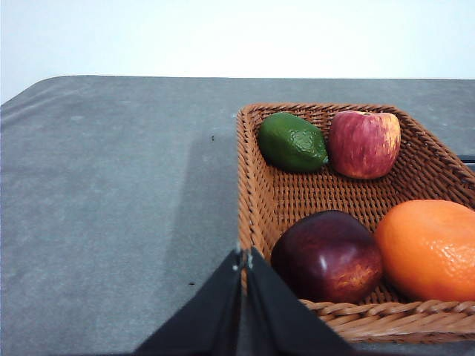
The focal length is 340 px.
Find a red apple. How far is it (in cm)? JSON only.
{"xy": [364, 139], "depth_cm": 32.3}
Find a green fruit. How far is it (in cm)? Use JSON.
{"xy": [291, 142], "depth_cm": 34.5}
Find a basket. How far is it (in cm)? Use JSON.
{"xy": [276, 196], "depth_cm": 33.4}
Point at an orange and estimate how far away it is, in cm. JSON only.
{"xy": [424, 237], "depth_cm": 20.6}
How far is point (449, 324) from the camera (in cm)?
16.2
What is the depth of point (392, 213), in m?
0.24
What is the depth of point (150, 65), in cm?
68.1
